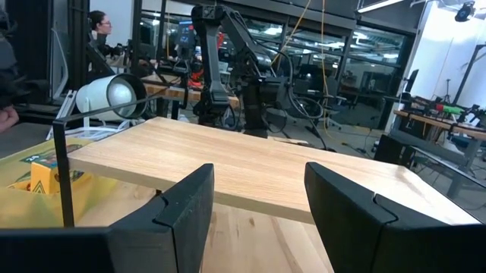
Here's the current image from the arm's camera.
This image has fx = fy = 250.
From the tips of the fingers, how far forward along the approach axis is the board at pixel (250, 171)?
The board at pixel (250, 171) is 14.6 centimeters ahead.

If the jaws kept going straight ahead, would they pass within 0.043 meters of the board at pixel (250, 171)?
no

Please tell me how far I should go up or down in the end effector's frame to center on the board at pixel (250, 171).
Move the gripper 7.6 centimeters down.

